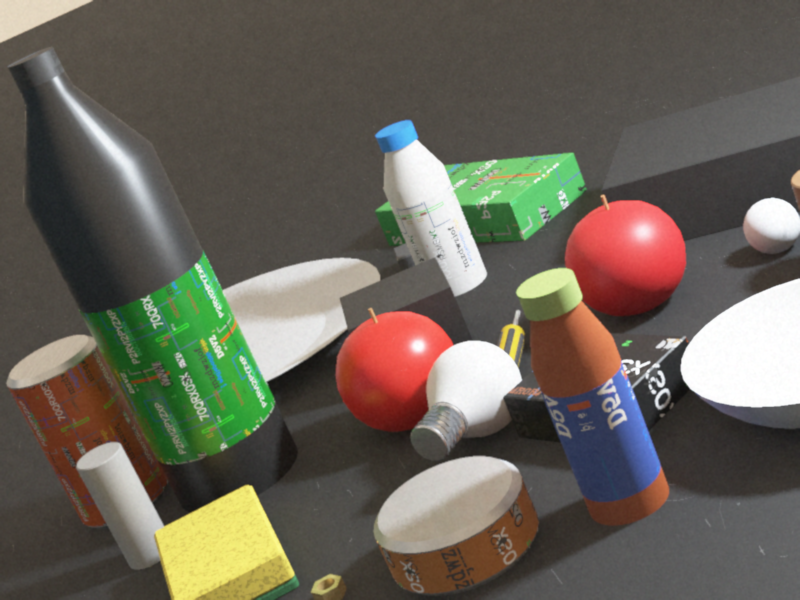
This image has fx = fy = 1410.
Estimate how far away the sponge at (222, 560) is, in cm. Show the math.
Actual size ≈ 6.6 cm
Edges: (169, 587), (275, 535)
Apparent size = √((275 - 169)² + (587 - 535)²) = 118 px
Distance from the camera = focal length × actual size / apparent size = 1410 × 6.6 / 118 = 78.9 cm
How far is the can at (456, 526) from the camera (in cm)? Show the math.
Actual size ≈ 8.3 cm
Edges: (385, 560), (528, 493)
Apparent size = √((528 - 385)² + (560 - 493)²) = 158 px
Distance from the camera = focal length × actual size / apparent size = 1410 × 8.3 / 158 = 74.1 cm
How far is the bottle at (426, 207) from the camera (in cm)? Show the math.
Actual size ≈ 14.2 cm
Edges: (392, 125), (461, 293)
Apparent size = √((461 - 392)² + (293 - 125)²) = 182 px
Distance from the camera = focal length × actual size / apparent size = 1410 × 14.2 / 182 = 110.0 cm
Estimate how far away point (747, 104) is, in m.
1.08
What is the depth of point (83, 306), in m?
0.89
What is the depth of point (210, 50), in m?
2.87
